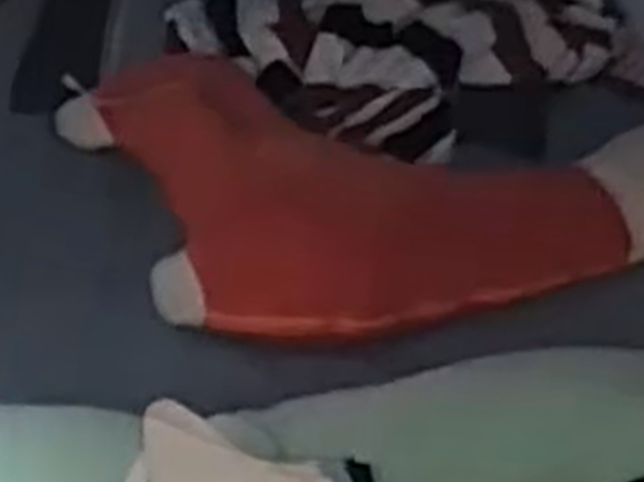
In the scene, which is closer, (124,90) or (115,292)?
(115,292)

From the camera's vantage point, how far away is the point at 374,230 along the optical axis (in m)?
1.53

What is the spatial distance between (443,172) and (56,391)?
520 mm

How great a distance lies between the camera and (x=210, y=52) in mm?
1773

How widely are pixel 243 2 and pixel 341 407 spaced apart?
77.8cm

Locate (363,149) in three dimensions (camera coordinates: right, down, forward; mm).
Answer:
(48, -108, 1624)

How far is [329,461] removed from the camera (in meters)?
1.17

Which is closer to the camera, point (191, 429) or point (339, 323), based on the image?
point (191, 429)

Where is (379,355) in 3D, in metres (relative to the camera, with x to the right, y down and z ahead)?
(0.062, 0.125, 1.491)

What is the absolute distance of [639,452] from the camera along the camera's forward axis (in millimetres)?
1249

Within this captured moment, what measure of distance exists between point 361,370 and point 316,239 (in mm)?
157

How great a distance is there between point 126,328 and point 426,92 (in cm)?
52.1

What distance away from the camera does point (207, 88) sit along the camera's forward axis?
1.69 metres

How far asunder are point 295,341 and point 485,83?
1.644 feet

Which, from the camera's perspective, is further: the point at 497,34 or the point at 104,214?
the point at 497,34

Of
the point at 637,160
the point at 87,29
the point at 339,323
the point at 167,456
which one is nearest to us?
the point at 167,456

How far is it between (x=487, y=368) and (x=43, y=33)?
849 millimetres

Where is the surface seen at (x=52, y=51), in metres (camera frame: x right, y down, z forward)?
(-0.350, -0.248, 1.776)

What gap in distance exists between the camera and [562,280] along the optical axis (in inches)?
61.07

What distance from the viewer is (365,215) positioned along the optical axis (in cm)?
154.1

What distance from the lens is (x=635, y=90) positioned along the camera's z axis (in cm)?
193.4

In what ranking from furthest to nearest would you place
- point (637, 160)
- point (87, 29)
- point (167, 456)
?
point (87, 29) → point (637, 160) → point (167, 456)

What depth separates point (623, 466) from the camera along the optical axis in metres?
1.25
